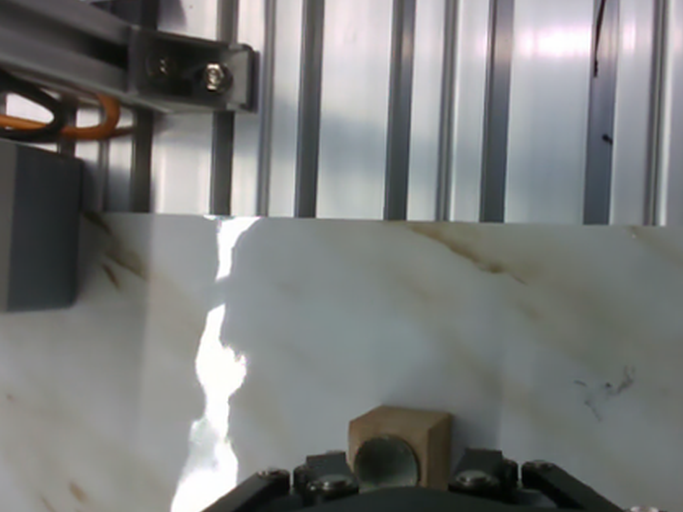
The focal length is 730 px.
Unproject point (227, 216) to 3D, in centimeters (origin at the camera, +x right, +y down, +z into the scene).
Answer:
(-5.0, -1.8, 33.1)

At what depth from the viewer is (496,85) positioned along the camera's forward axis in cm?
29.0

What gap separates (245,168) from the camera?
0.33 m

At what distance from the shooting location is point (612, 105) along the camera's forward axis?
0.27 metres

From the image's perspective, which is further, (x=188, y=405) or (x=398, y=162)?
(x=188, y=405)

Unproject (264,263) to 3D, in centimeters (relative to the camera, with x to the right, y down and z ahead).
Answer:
(-3.2, 0.3, 31.9)

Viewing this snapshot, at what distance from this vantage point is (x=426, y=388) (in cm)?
29.4

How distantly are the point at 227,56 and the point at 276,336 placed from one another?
0.12m

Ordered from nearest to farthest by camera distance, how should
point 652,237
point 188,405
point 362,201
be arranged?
point 652,237
point 362,201
point 188,405

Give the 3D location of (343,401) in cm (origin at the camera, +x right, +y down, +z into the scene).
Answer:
(0.1, 6.0, 30.6)

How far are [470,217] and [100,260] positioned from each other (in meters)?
0.17

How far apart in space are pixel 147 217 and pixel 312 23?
0.369ft

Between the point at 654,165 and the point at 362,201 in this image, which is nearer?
the point at 654,165

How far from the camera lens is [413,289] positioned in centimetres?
29.6

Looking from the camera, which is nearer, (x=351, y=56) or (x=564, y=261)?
(x=564, y=261)

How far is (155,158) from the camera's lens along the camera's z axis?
341 millimetres

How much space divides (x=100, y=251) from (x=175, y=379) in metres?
0.07

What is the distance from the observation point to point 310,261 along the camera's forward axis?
0.31 meters

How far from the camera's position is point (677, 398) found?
260mm

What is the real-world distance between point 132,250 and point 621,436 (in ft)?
0.73

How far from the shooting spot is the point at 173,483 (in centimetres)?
33.3

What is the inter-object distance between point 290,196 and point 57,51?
0.334ft

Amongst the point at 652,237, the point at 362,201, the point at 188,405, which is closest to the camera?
the point at 652,237
